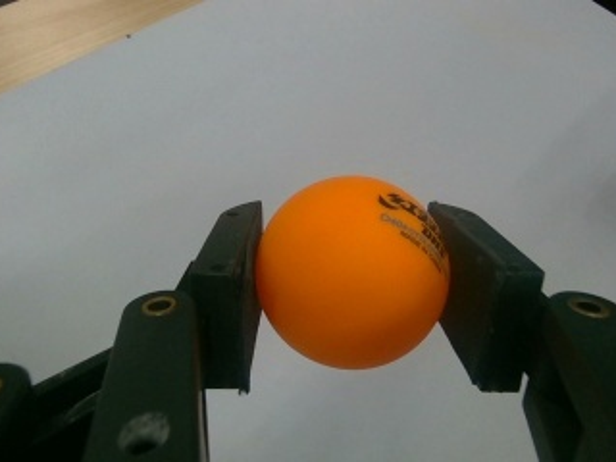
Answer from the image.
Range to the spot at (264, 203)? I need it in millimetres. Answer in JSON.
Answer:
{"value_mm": 264}
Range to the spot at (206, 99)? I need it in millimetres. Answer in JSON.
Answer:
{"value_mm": 294}
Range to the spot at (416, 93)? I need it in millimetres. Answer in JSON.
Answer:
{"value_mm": 329}
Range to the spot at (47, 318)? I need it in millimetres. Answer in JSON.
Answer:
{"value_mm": 216}
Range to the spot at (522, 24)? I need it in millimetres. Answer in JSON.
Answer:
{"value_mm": 390}
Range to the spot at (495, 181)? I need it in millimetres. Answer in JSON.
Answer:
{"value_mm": 303}
